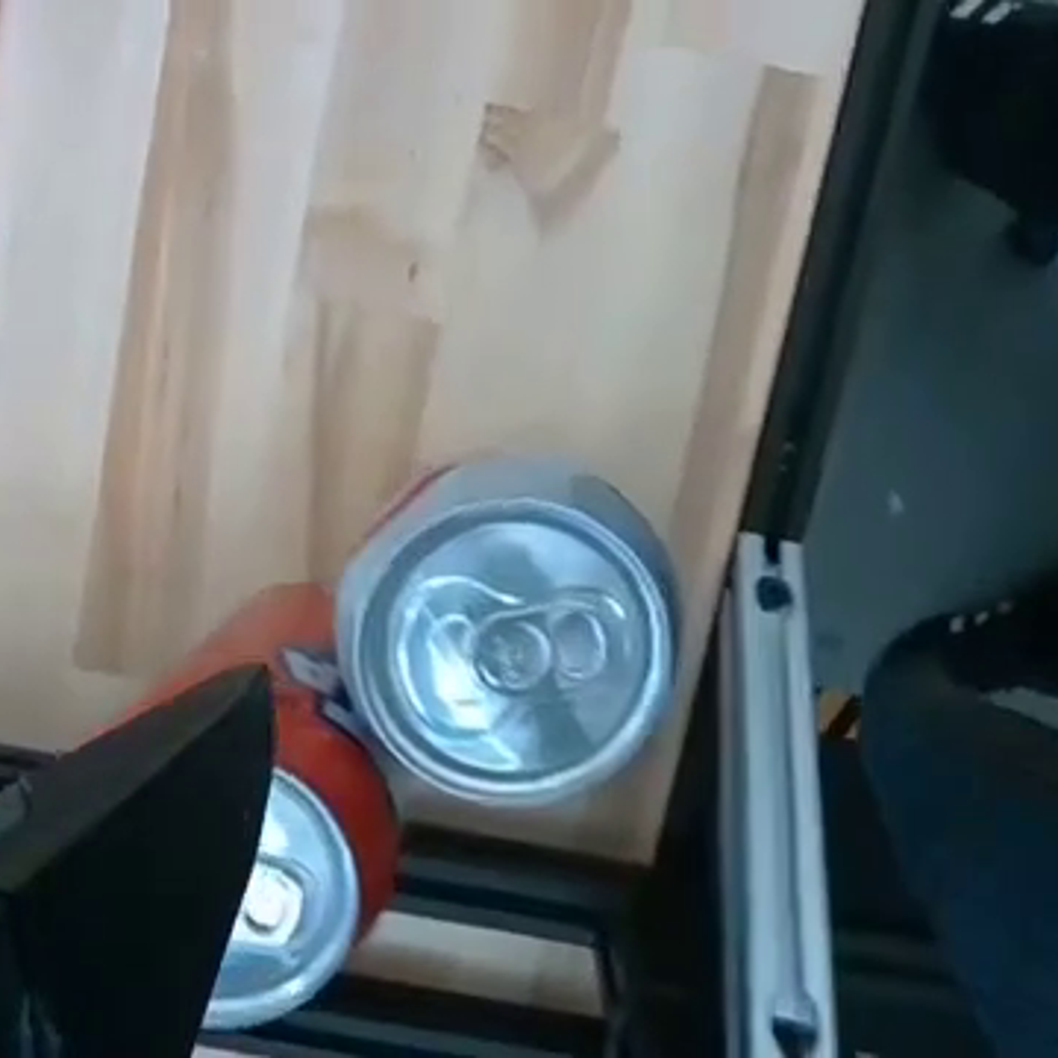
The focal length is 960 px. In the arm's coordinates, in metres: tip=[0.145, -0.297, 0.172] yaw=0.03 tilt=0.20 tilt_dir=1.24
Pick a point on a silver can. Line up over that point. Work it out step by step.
Silver can: at (509, 633)
Where the gripper would land: (525, 602)
Error right in the image ~ -0.002 m
Error up in the image ~ -0.006 m
Image right, in the arm's axes = (cos(yaw), sin(yaw)) = (cos(0.03), sin(0.03)) = (1.000, 0.030)
Image up, in the arm's axes = (-sin(yaw), cos(yaw)) = (-0.030, 1.000)
Move = error right * image right + error up * image up = -0.002 * (1.000, 0.030) + (-0.006) * (-0.030, 1.000) = (-0.002, -0.006) m
Target = tip + move = (0.145, -0.297) + (-0.002, -0.006) = (0.143, -0.303) m
Distance to move = sqrt((-0.002)**2 + (-0.006)**2) = 0.006 m
Lined up already (within 0.02 m)? 0.006 < 0.02, so yes
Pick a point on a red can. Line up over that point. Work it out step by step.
Red can: at (318, 894)
Where the gripper would land: (525, 602)
Error right in the image ~ -0.037 m
Error up in the image ~ -0.054 m
Image right, in the arm's axes = (cos(yaw), sin(yaw)) = (cos(0.03), sin(0.03)) = (1.000, 0.030)
Image up, in the arm's axes = (-sin(yaw), cos(yaw)) = (-0.030, 1.000)
Move = error right * image right + error up * image up = -0.037 * (1.000, 0.030) + (-0.054) * (-0.030, 1.000) = (-0.035, -0.055) m
Target = tip + move = (0.145, -0.297) + (-0.035, -0.055) = (0.110, -0.352) m
Distance to move = sqrt((-0.035)**2 + (-0.055)**2) = 0.065 m
Lined up already (within 0.02 m)? 0.065 >= 0.02, so no
